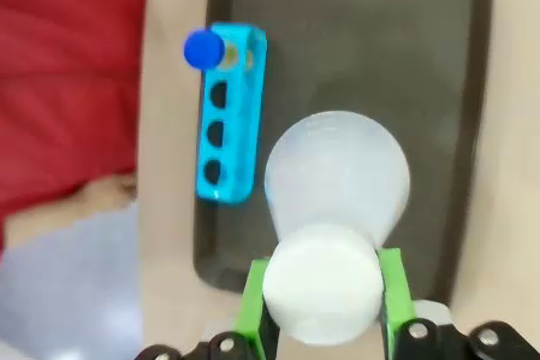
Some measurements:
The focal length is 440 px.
If the camera wanted to lean toward the black tray @ [379, 37], which way would it lean, left or right?
Answer:
Right.
If the robot shifts sideways to the camera's right, does it go away from or toward the black tray @ [379, 37]?
Answer:
Toward.
